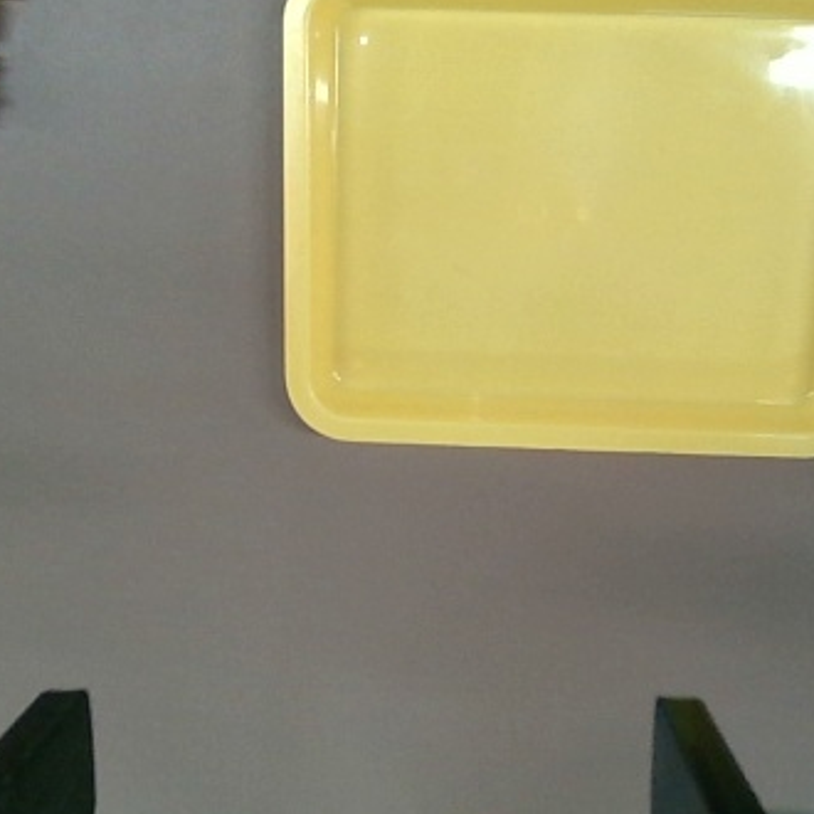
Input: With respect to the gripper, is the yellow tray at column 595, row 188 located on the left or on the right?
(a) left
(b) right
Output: b
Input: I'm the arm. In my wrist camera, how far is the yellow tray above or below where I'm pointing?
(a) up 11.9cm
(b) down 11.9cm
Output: a
